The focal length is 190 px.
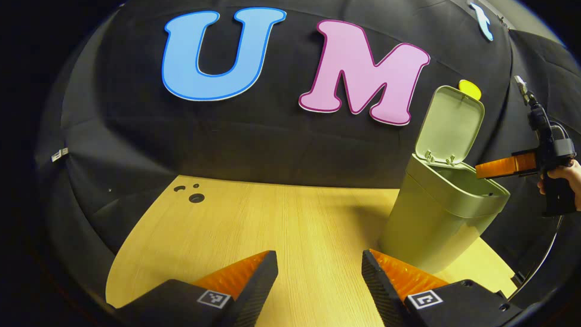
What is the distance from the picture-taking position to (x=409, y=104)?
1.569 ft

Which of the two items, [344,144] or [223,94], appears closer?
[223,94]

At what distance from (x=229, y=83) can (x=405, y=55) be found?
0.49m

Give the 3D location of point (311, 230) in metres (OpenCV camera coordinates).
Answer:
(0.054, 0.207, 0.487)

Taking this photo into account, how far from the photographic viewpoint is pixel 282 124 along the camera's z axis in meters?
0.52

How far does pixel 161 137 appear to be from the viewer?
19.93 inches

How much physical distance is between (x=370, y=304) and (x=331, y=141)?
0.50 metres

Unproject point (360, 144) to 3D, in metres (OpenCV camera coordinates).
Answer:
(0.219, -0.069, 0.567)

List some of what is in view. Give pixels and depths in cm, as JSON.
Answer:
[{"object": "pale wood-grain worktop", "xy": [293, 230], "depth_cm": 48.4}]

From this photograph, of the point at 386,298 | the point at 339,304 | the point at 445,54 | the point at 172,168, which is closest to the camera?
the point at 386,298

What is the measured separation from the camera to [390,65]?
42.0cm

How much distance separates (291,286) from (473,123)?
0.61 metres

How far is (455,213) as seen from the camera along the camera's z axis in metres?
0.21

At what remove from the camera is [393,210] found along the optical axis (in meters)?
0.41

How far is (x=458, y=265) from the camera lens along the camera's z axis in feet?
1.01

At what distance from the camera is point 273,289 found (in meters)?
0.31

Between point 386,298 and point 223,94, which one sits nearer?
point 386,298

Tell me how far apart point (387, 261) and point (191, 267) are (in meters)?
0.41
